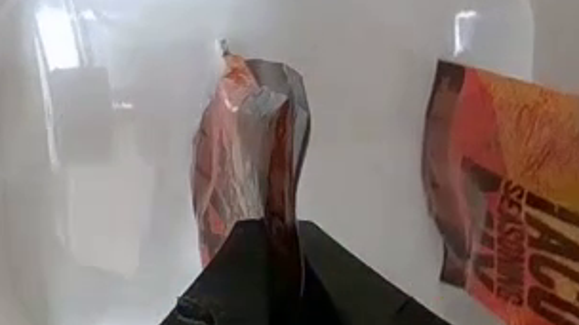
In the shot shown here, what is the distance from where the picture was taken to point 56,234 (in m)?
0.202

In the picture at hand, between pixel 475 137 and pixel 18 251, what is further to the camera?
pixel 18 251

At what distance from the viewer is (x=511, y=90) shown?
17.1cm

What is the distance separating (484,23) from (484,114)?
5.2 centimetres

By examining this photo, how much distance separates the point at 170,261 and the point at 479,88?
0.373 ft

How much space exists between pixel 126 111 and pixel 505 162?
11.5 cm

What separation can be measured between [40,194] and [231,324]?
150 mm

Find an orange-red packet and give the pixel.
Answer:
[250, 162]

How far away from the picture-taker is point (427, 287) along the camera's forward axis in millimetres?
229

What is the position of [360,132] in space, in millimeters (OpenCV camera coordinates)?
(24, -11, 216)

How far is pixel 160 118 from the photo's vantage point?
7.94 inches

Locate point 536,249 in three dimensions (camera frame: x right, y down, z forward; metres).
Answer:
(0.058, 0.021, 0.154)

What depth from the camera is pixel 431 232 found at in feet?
0.743

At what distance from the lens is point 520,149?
15.9 cm

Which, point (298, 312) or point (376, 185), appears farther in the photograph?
point (376, 185)

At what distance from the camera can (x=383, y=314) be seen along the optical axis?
7.3cm

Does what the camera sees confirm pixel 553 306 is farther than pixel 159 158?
No

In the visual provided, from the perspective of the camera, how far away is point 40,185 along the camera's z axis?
0.198 meters
